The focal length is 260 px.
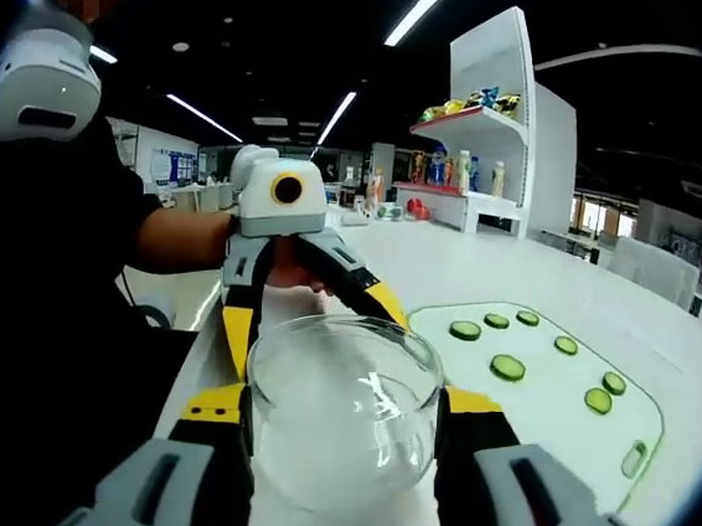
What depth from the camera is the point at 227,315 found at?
5.89 inches

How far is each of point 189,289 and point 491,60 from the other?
9.236 ft

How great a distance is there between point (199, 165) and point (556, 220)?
25.363ft

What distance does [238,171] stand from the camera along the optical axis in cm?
20.9

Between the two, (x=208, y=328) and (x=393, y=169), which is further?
(x=393, y=169)

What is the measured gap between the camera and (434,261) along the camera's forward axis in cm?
50.9

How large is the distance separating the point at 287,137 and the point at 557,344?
22.737 ft

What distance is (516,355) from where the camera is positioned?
199 millimetres

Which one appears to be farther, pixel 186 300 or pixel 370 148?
pixel 370 148

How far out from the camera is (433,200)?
3.751ft

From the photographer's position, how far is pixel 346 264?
0.706ft

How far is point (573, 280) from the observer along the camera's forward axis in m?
0.464

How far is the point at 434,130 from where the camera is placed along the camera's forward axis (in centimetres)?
128.7

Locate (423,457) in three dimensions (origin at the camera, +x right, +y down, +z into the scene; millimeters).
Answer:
(40, 106, 110)

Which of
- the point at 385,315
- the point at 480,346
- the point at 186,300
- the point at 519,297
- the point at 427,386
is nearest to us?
the point at 427,386

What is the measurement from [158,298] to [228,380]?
391 millimetres

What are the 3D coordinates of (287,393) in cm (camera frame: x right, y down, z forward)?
(-3.1, 6.4, 11.4)

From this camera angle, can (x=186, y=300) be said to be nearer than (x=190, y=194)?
Yes

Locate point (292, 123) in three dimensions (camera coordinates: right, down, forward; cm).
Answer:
(-145.1, -346.4, 572.1)

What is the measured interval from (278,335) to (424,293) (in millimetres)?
245

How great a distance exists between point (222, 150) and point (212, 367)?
24.027ft

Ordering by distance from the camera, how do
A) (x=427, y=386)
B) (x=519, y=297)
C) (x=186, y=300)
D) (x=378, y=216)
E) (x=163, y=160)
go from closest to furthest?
(x=427, y=386) < (x=519, y=297) < (x=378, y=216) < (x=186, y=300) < (x=163, y=160)

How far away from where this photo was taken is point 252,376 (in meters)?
0.109
